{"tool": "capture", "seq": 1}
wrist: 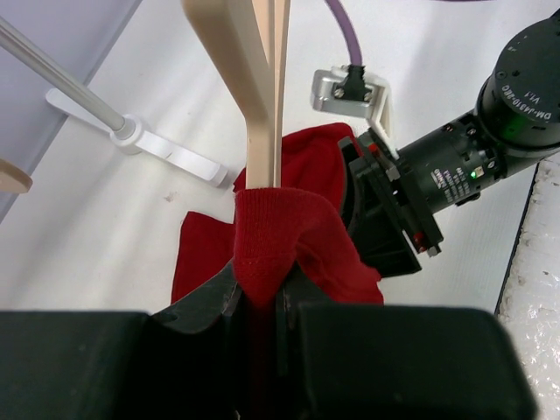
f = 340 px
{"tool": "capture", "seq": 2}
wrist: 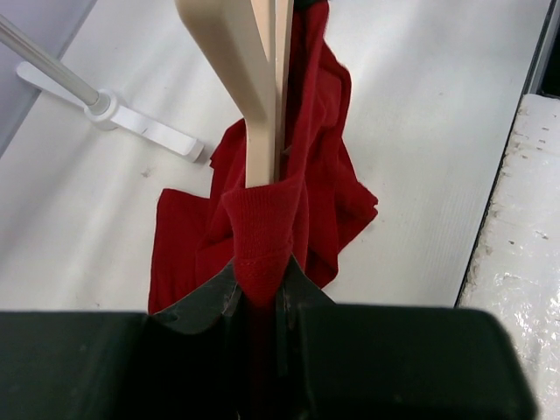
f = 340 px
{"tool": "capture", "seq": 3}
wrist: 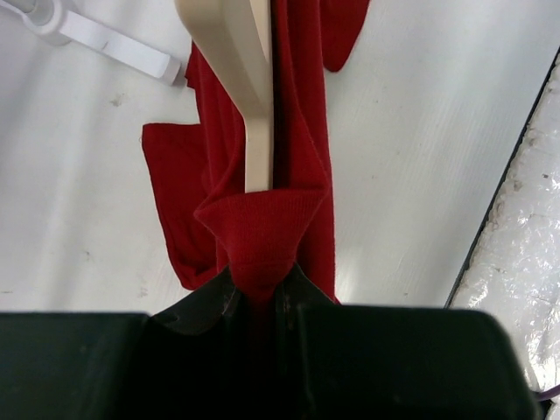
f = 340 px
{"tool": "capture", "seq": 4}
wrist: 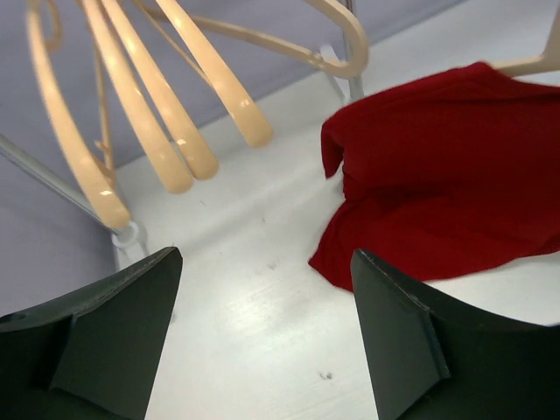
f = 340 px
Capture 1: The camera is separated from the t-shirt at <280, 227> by 0.099 meters.
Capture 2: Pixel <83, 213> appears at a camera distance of 0.500 meters.
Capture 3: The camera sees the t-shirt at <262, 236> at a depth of 0.098 meters.
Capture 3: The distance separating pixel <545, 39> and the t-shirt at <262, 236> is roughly 0.404 meters.
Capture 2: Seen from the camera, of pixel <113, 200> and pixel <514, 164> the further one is pixel <113, 200>.
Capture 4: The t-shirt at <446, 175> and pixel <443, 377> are 0.435 meters apart.
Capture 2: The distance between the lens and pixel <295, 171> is 0.112 meters.
